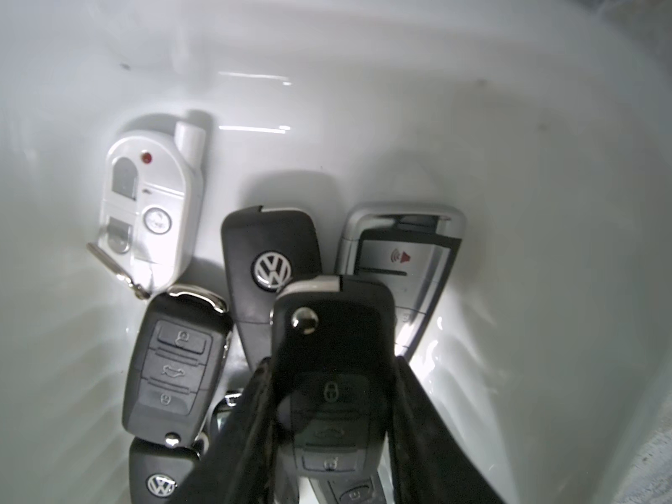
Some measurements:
[request] How far into the scene is the spot at pixel (x=262, y=423), counting from the camera?
[reply] 7.7 centimetres
[request] Roughly how much farther back than the spot at pixel (x=308, y=321) is the spot at pixel (x=441, y=178)?
[reply] 2.8 centimetres
[request] Taking the spot at pixel (x=256, y=373) as the reference, how far behind it is the spot at pixel (x=233, y=195) in depth?
[reply] 2.1 centimetres
[request] At what distance from the camera does the spot at pixel (x=116, y=229) appear?
[reply] 10.3 centimetres
[request] What depth does the camera see the spot at pixel (x=109, y=128) at?
[reply] 9.9 centimetres
